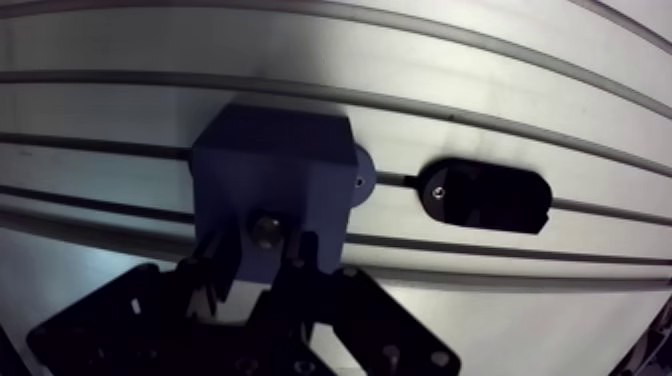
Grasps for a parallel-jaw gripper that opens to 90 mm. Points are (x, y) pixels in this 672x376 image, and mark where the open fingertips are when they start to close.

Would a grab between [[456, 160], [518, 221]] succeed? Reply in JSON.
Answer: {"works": false, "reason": "slips"}

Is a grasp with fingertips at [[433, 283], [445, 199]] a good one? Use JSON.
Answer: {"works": false, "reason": "finger_hits_object"}

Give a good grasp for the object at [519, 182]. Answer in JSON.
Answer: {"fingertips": [[489, 232], [491, 150]]}

